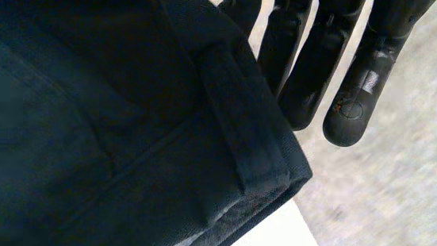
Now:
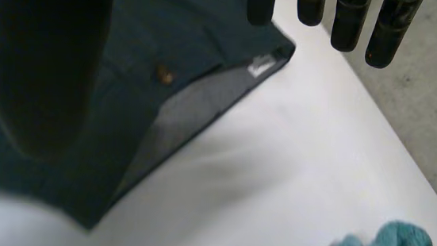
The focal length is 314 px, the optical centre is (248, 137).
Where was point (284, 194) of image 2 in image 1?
out of view
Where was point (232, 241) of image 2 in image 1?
out of view
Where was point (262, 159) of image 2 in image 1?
out of view
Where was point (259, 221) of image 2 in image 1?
out of view
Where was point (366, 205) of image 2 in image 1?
out of view
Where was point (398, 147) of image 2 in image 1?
out of view
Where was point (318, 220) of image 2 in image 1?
out of view
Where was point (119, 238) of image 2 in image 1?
out of view
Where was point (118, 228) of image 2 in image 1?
out of view
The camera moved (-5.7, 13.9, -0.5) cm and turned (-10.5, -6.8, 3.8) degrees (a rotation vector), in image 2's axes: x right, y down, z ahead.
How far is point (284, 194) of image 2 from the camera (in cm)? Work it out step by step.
Same point in image 1: out of view, so can't triangulate
Depth by eye ≈ 31.1 cm
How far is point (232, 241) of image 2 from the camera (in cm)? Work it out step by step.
Same point in image 1: out of view, so can't triangulate
Depth by eye ≈ 24.7 cm
